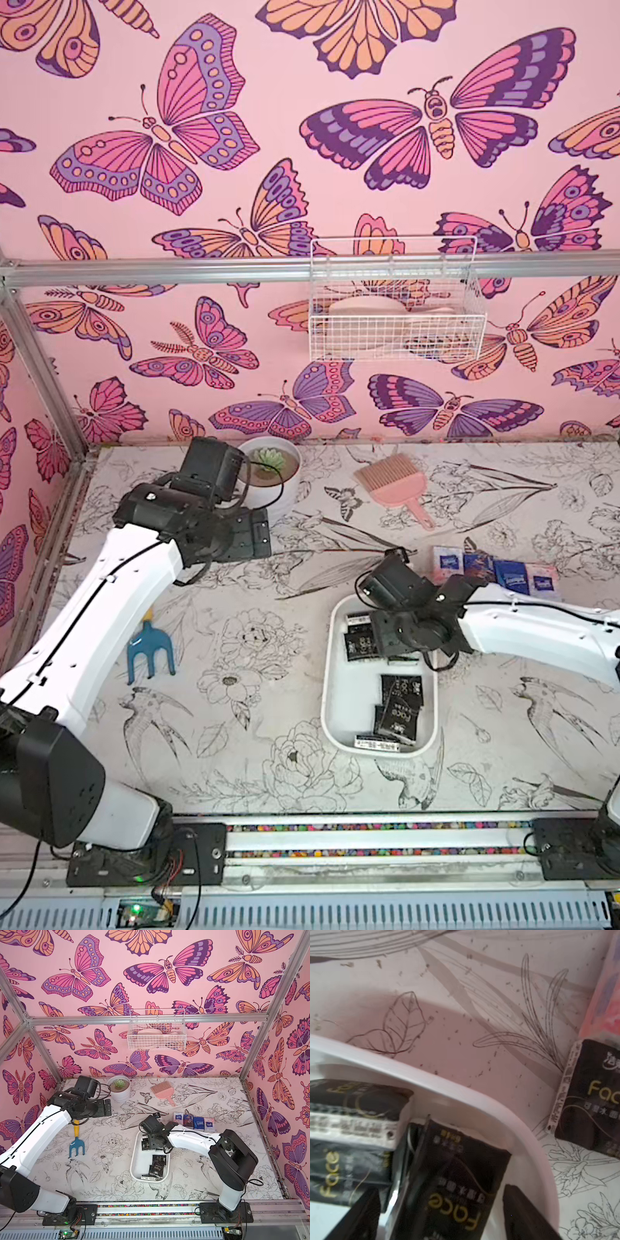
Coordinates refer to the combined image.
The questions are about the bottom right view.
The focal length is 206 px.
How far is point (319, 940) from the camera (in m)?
0.148
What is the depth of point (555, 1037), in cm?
15.0
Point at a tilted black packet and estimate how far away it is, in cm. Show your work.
Location: (458, 1155)
Opposite edges: (406, 1185), (488, 1216)
Apparent size = √((488 - 406)² + (1216 - 1185)²) = 88 px
Actual size ≈ 4.2 cm
Depth = focal length × actual size / apparent size = 206 × 4.2 / 88 = 9.8 cm
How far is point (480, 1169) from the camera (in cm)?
10.0
